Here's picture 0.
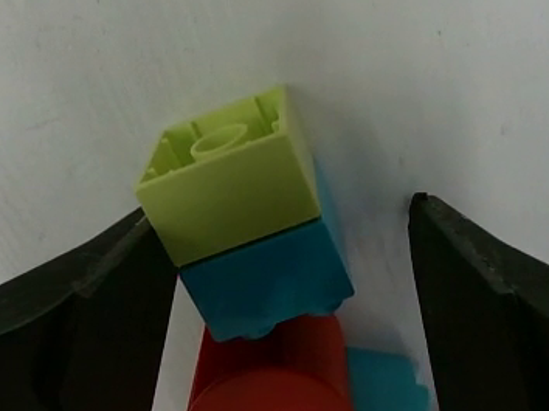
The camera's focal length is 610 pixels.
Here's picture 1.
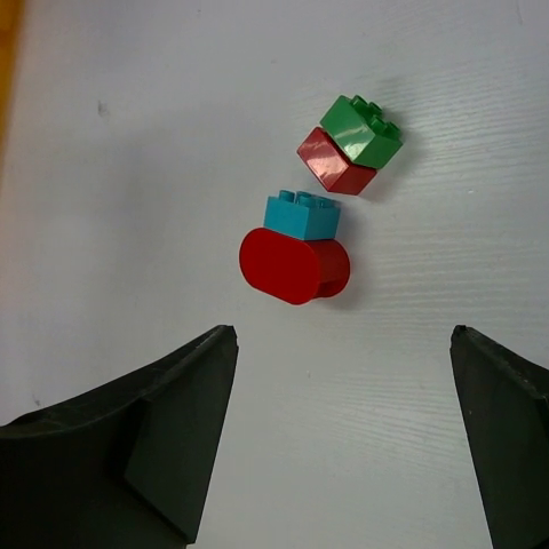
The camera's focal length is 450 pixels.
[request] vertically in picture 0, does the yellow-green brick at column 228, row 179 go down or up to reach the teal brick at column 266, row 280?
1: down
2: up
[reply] 1
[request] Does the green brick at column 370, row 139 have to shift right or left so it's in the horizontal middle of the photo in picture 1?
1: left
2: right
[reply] 1
